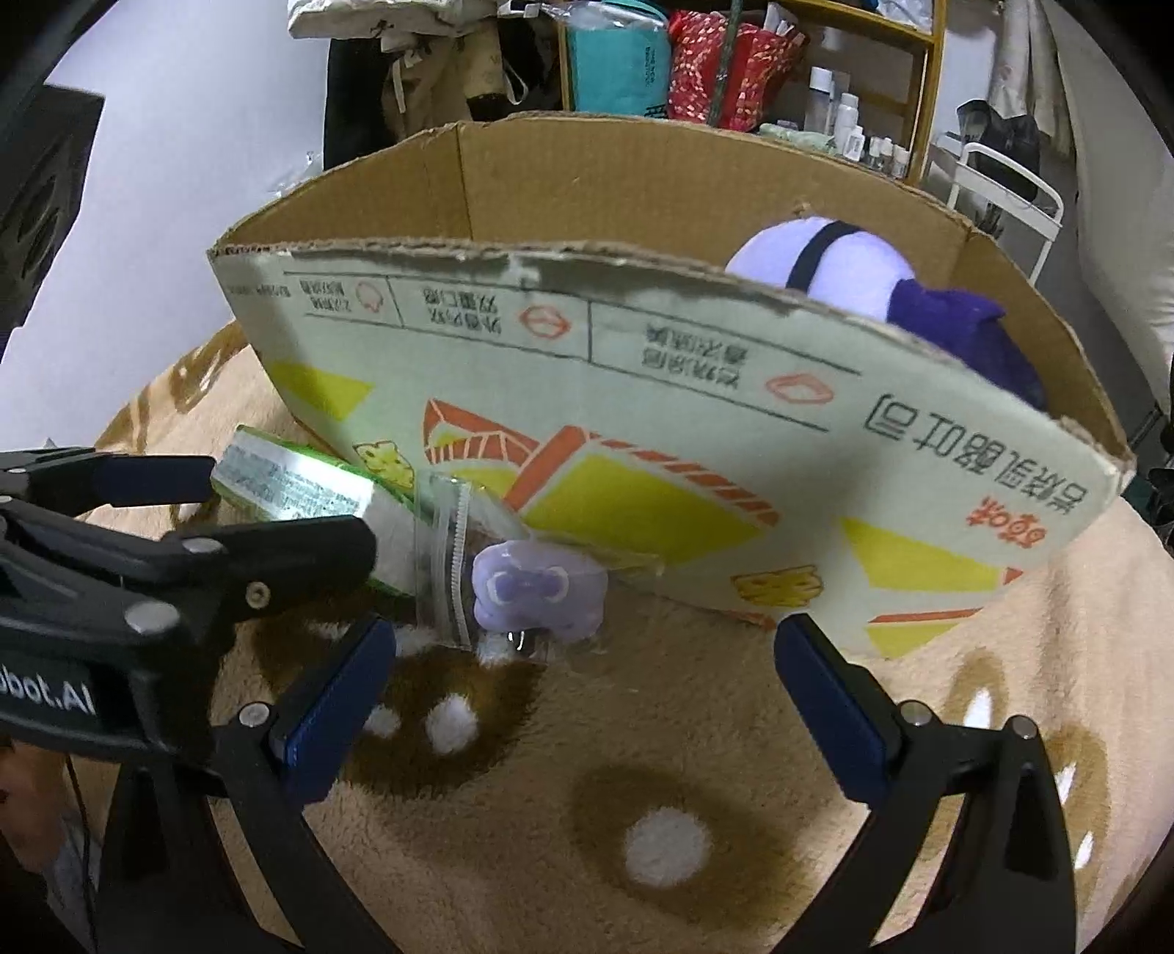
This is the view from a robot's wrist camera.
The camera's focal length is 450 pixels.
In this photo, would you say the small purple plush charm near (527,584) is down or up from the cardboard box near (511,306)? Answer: Down
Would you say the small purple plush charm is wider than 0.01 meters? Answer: Yep
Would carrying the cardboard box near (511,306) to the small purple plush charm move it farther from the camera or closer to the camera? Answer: Farther
